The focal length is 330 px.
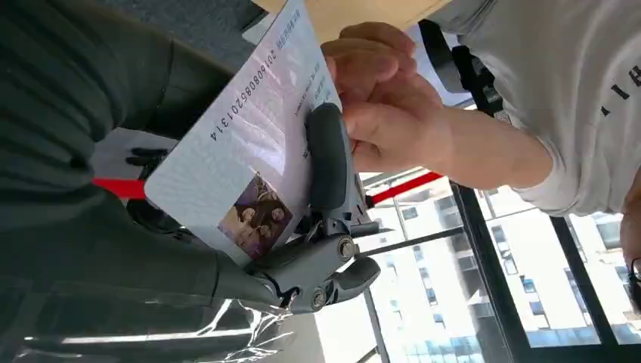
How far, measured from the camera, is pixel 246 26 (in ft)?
4.728

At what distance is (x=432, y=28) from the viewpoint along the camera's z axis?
0.825 meters

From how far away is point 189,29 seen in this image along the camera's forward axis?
138.1 cm

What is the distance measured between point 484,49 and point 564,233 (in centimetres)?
260.5

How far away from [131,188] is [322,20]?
1.904 ft

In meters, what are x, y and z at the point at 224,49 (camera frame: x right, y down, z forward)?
(-0.462, -0.641, 1.553)

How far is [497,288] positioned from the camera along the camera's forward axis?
2864mm

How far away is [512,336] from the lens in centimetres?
279.8

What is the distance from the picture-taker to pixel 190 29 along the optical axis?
4.532 feet

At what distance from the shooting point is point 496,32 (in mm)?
740

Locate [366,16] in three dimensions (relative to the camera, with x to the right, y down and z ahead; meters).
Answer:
(0.069, -0.252, 0.489)

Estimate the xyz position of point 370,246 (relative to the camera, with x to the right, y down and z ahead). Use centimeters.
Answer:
(59.4, 74.4, 391.8)

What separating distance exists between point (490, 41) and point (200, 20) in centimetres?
112.8

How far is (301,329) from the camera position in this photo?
9.328 ft

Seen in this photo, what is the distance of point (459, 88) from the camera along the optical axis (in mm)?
967
